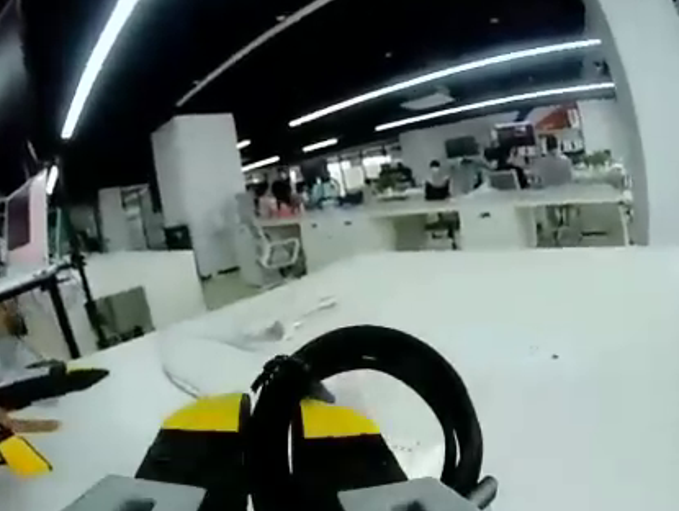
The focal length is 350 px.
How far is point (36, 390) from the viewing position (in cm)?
23.6

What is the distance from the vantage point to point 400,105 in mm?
5038

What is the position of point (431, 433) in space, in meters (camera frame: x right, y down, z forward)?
(0.093, 0.166, 0.290)

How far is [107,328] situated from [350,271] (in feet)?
5.469

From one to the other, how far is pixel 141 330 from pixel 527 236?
2674 mm

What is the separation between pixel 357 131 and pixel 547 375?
5.384 metres

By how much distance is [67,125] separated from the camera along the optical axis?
10.590ft

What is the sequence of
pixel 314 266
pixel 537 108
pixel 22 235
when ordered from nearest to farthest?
pixel 22 235, pixel 314 266, pixel 537 108

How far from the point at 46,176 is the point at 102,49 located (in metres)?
2.455

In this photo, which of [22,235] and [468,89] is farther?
[468,89]

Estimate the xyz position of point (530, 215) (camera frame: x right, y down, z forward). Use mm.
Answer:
(1390, -270, 2202)

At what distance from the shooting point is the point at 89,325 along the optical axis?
5.305ft

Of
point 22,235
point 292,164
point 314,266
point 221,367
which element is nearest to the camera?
point 221,367

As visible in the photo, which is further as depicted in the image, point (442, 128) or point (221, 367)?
point (442, 128)

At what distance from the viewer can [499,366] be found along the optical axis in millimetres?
378

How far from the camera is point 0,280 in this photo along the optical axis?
20.68 inches

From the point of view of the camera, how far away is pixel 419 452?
255 millimetres

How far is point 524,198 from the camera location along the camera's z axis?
2.227 metres

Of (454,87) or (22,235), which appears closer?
(22,235)

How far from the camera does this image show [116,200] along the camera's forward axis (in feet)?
15.020

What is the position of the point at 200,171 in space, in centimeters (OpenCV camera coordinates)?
(-191.4, -119.1, 445.4)

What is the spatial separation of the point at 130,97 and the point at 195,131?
43.36 inches

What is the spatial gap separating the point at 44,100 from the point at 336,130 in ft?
14.040
